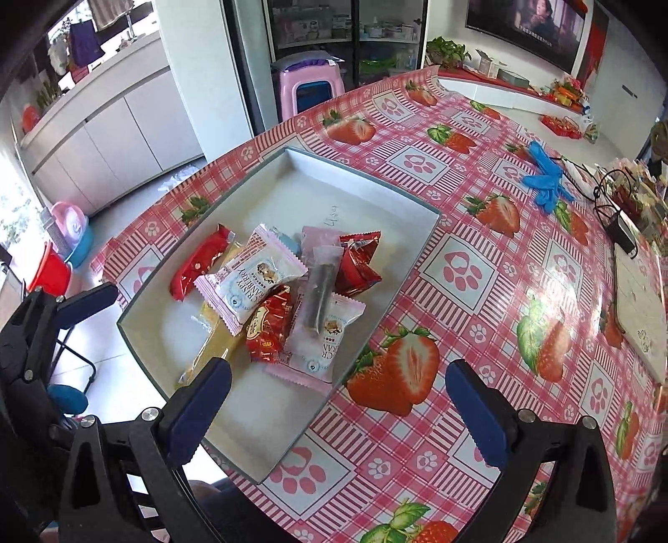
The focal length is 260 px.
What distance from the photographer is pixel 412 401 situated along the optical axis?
0.631ft

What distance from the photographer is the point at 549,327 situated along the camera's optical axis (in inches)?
8.15

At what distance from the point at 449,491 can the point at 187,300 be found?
30.7 cm

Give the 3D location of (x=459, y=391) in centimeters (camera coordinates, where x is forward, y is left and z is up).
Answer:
(8.7, -4.8, -4.1)

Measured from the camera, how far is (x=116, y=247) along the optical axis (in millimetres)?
211

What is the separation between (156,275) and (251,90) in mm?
1077

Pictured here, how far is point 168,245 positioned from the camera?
25.9 cm

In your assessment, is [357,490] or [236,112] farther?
[236,112]

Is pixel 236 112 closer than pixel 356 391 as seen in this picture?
No

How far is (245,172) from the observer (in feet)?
0.965

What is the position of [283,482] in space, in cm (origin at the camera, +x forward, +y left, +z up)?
(16.5, 4.4, -16.1)

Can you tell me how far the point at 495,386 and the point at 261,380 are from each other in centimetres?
20.7

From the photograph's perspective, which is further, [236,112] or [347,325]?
[236,112]

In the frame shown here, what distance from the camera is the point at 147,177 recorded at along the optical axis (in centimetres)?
107.2

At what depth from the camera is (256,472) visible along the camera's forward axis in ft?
0.487

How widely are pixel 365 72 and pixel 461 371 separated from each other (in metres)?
1.729

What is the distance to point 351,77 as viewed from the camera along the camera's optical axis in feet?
3.806

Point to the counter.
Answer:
(480, 267)
